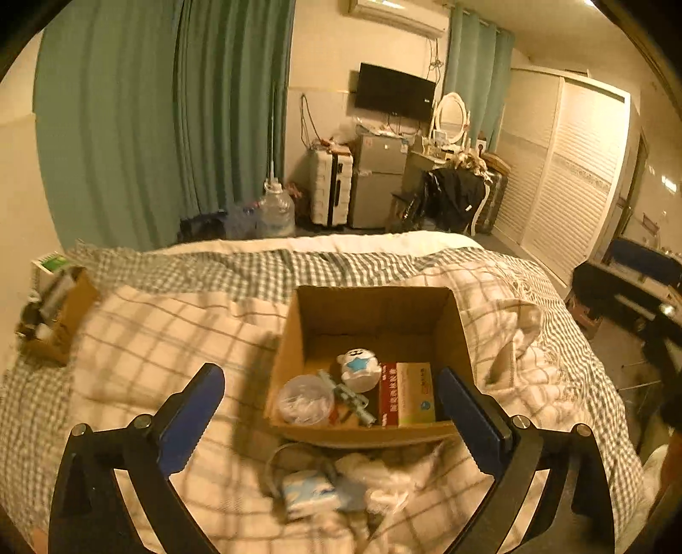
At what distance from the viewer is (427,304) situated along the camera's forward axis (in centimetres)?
35.3

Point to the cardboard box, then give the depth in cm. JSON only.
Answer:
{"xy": [371, 433], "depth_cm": 22.0}

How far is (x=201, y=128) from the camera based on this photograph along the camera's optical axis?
1.66m

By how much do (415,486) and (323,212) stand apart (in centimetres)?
191.7

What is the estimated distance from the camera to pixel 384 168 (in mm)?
1851

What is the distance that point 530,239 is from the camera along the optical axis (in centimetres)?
198.5

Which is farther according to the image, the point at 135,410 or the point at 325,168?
the point at 325,168

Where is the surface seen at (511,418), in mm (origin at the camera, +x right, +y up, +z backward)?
(60, -42, -64)

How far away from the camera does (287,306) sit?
0.46m

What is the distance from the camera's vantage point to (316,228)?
6.733 ft

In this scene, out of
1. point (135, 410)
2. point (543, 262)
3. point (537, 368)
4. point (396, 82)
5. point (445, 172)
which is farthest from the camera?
point (543, 262)

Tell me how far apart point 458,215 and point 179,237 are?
1.98m

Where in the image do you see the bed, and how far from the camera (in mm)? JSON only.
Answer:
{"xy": [128, 341], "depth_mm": 285}

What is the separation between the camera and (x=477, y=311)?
394mm

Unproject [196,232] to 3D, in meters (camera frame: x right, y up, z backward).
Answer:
(-1.066, 0.466, -1.860)

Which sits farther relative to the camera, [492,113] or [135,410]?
[492,113]

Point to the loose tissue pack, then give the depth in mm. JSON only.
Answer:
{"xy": [309, 494], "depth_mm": 209}

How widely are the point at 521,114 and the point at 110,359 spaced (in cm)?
324.8

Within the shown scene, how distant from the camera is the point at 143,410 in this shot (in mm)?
238

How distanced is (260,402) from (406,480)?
209 mm
